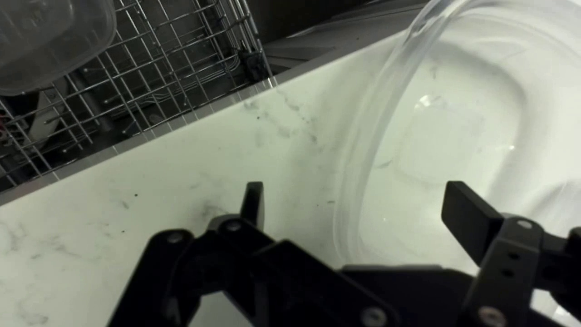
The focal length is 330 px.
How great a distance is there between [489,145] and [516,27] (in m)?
0.080

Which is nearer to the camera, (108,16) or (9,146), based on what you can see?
(108,16)

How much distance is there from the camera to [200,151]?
195mm

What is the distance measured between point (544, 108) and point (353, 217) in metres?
0.163

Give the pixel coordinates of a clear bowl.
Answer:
[445,146]

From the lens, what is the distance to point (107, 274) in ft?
0.667

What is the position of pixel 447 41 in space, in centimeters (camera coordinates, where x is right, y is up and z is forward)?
(9.8, 7.8, 21.0)

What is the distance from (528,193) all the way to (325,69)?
0.200 m

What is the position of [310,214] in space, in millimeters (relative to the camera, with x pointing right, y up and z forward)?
(12, -34, 227)

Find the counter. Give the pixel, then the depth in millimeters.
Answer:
(149,209), 197 millimeters

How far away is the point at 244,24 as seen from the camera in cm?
40.2

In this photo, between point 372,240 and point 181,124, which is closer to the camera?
point 181,124

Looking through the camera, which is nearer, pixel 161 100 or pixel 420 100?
pixel 420 100

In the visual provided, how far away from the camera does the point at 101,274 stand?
202 millimetres

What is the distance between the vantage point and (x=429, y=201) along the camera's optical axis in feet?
0.817

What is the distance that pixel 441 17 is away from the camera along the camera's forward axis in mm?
146

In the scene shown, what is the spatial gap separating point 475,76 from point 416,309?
7.63 inches

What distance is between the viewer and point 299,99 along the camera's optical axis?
0.655 feet

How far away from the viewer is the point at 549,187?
0.889 ft
